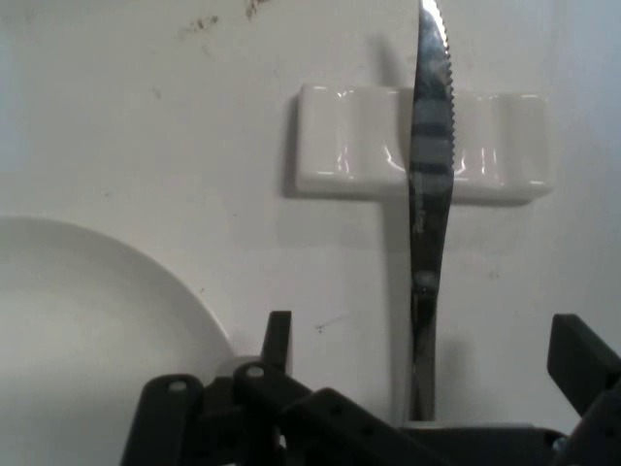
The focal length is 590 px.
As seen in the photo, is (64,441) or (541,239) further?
(541,239)

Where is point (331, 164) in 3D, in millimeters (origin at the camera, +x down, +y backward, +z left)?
(-26, -227, -8)

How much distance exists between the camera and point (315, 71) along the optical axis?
249mm

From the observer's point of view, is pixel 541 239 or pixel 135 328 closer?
pixel 135 328

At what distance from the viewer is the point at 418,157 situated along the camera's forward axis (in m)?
0.23

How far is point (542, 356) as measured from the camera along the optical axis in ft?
0.79

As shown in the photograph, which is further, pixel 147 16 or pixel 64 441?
pixel 147 16

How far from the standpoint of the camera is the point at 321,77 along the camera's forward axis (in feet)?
0.82

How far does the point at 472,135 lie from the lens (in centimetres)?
23.2

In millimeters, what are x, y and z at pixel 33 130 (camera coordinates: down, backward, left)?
(-41, -239, 112)

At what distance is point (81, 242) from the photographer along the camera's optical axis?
0.21m

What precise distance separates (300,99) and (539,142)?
9.6cm

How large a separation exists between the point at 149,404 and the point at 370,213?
147 mm

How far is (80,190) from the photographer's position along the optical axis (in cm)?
23.8

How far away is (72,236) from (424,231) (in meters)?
0.13

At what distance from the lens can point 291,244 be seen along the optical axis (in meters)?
0.24

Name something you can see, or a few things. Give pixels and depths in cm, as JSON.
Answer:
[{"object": "white plate", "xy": [87, 320], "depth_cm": 22.6}, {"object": "serrated steel knife", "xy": [432, 146], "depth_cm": 22.6}]

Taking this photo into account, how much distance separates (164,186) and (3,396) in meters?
0.10
